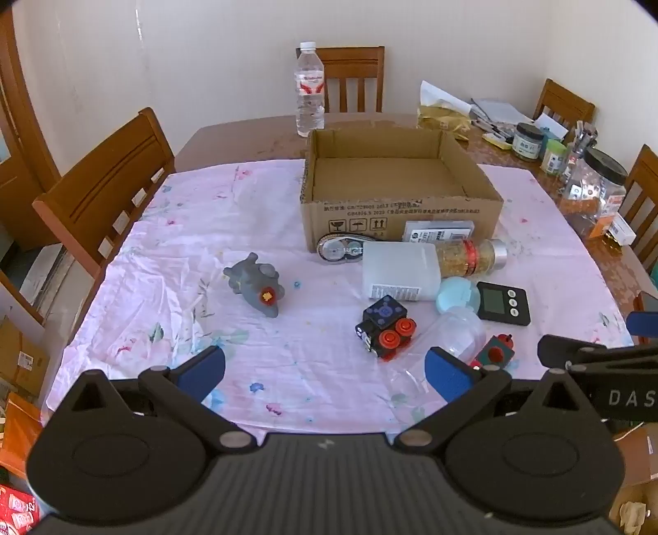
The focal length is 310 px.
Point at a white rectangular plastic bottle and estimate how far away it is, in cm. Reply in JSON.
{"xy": [403, 270], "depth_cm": 31.0}
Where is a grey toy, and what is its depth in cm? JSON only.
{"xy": [257, 281], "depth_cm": 29.1}
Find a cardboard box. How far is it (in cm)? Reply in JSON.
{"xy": [369, 181], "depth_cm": 47.5}
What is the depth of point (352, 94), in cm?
120.9
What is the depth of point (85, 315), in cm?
32.7
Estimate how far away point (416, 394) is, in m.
0.26
